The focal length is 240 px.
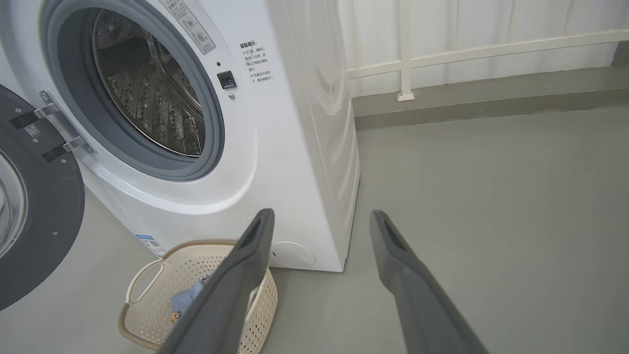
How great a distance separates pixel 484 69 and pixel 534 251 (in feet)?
2.809

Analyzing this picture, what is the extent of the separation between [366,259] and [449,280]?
17.2 centimetres

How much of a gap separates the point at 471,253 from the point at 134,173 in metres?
0.738

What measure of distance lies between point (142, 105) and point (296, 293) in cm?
55.3

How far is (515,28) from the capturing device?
81.7 centimetres

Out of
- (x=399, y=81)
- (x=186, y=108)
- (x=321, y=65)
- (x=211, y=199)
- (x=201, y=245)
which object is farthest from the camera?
(x=399, y=81)

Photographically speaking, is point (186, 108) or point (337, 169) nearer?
point (337, 169)

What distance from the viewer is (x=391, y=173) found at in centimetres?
79.3

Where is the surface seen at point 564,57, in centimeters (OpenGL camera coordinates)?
(99.1, 47.7, -90.6)

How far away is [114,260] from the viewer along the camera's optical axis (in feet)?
2.541

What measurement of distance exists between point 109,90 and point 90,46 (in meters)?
0.085

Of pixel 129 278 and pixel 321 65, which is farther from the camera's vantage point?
pixel 129 278

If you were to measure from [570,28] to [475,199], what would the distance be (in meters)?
0.731

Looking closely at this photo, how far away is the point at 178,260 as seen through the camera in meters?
0.565

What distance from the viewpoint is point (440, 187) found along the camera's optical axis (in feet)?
2.271

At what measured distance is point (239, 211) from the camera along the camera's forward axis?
0.475 m

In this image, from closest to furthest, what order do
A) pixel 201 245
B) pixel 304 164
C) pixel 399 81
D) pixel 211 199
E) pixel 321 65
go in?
pixel 304 164, pixel 321 65, pixel 211 199, pixel 201 245, pixel 399 81

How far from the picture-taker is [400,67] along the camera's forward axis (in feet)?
3.160

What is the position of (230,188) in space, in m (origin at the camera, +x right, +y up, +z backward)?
(-0.157, -0.020, -0.459)

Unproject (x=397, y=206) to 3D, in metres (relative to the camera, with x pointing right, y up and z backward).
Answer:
(0.230, -0.080, -0.672)

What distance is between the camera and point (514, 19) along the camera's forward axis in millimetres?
795

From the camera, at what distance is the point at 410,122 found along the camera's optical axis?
100.2 cm

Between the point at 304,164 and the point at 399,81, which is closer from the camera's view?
the point at 304,164
